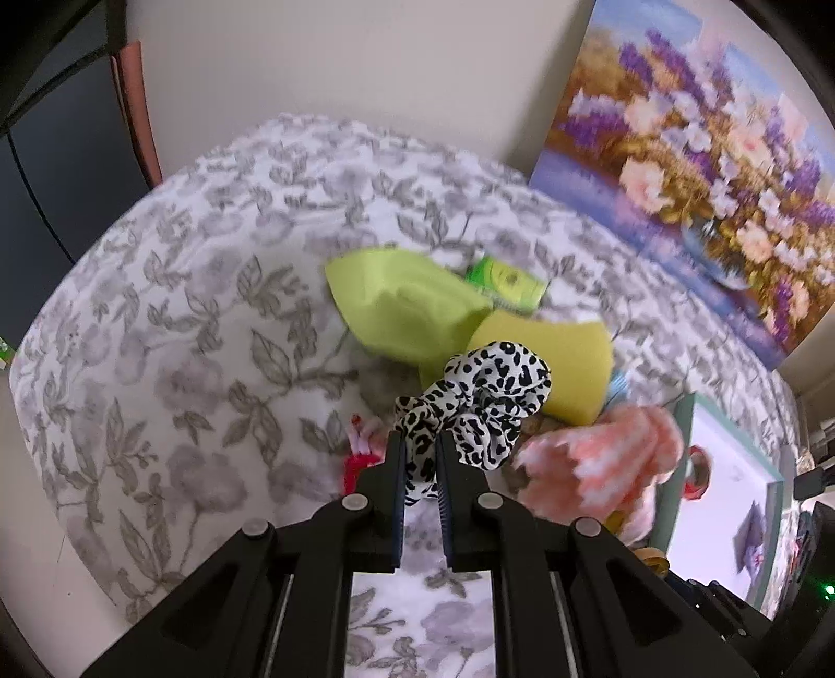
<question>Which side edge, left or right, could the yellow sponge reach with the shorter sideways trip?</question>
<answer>right</answer>
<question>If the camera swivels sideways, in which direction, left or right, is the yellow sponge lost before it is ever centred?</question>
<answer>left</answer>
